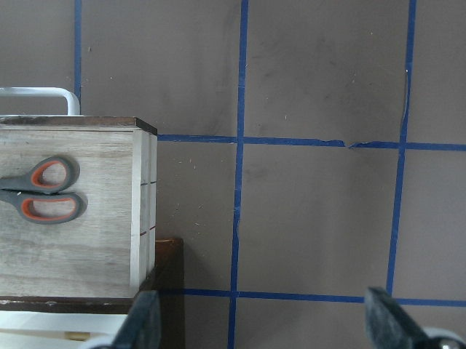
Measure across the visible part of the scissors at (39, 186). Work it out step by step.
True size ≈ 6.9 cm
Endpoints: (36, 165), (46, 224)
Apparent size = √((46 - 36)² + (224 - 165)²) = 60 px
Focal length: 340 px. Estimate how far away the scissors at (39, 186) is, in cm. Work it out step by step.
Distance = focal length · true size / apparent size = 340 · 6.9 / 60 = 39.1 cm
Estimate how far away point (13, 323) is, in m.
0.309
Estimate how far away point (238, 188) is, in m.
0.511
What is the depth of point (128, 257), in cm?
39.4
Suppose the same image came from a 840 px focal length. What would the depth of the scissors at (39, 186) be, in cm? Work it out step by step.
Distance = focal length · true size / apparent size = 840 · 6.9 / 60 = 96.6 cm
